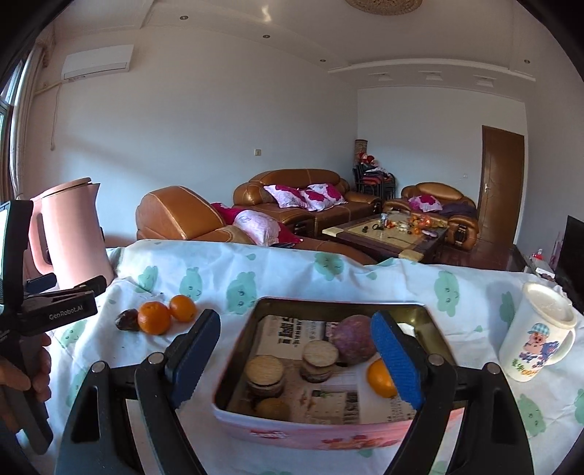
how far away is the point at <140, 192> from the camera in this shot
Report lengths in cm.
184.0

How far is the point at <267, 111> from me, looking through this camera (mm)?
2621

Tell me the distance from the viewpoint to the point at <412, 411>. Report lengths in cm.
14.3

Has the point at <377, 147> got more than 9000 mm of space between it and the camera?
No.

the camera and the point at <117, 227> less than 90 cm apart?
No.

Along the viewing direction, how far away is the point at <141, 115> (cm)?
156.2

